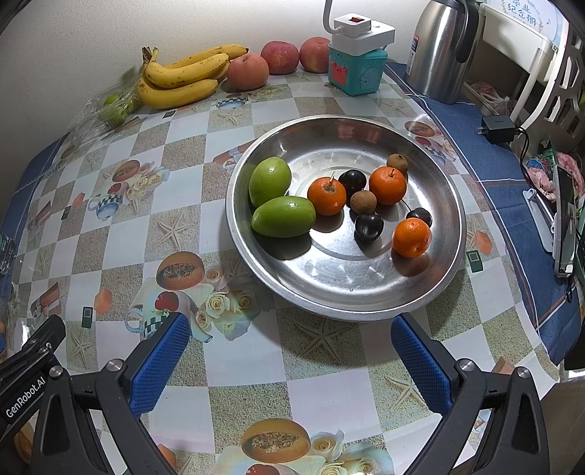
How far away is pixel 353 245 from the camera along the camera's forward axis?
0.216m

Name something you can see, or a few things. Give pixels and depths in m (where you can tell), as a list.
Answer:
- white power adapter (362, 40)
- black charger (496, 127)
- steel thermos (441, 44)
- steel bowl (437, 172): 0.222 m

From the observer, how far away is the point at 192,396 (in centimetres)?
15.5

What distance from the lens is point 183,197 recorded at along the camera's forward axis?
9.80 inches

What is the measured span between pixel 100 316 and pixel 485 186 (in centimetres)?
50.6

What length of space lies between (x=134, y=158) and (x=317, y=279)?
1.033 feet

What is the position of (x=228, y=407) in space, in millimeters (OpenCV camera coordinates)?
(-51, 136, 151)

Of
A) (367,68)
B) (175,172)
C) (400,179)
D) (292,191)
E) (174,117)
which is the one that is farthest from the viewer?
(174,117)

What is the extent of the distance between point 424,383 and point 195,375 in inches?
6.81

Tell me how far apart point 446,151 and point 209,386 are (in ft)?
1.309

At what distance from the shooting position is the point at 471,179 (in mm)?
255

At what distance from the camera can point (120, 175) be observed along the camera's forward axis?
276mm

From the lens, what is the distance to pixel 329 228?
8.86 inches

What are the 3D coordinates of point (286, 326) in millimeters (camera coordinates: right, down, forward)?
(-5, 72, 185)

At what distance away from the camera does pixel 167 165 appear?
27.6 cm

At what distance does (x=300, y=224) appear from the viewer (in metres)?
0.200

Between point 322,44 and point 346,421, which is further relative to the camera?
point 322,44

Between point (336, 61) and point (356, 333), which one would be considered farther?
point (336, 61)
